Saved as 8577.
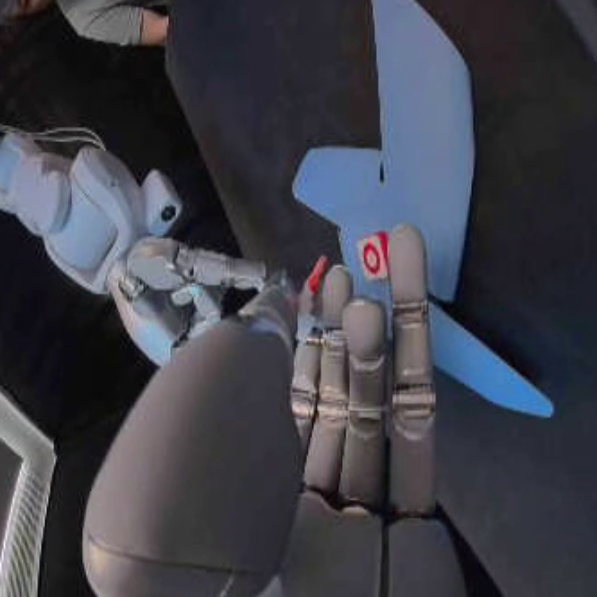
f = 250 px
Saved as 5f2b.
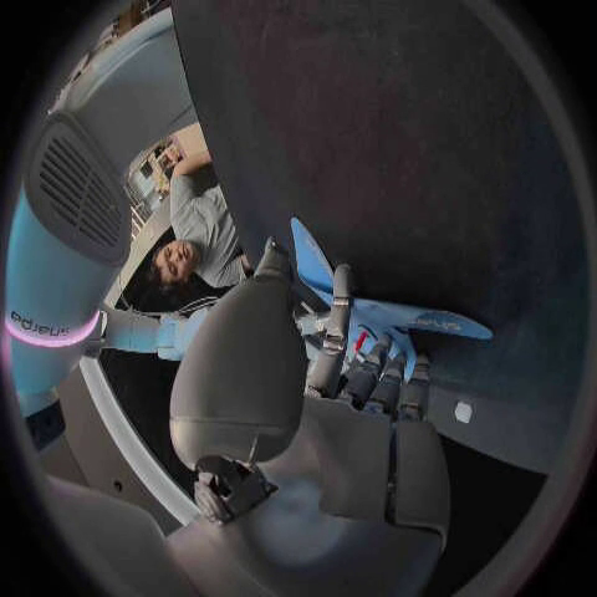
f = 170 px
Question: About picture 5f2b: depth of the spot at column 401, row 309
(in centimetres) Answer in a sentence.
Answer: The depth of the spot at column 401, row 309 is 11.3 cm.

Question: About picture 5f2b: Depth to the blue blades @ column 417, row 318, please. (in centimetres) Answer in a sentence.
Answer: The blue blades @ column 417, row 318 sit 10.7 cm from the camera.

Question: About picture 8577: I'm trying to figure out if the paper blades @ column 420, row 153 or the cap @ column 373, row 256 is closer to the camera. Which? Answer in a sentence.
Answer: Of the paper blades @ column 420, row 153 and the cap @ column 373, row 256, the shallower in depth is the paper blades.

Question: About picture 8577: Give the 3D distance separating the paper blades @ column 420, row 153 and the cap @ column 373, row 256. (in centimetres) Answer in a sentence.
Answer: The vector from the paper blades @ column 420, row 153 to the cap @ column 373, row 256 has a length of 6.7 cm.

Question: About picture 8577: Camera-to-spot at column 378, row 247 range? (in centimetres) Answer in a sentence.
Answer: The scene depth at the spot at column 378, row 247 is 16.3 cm.

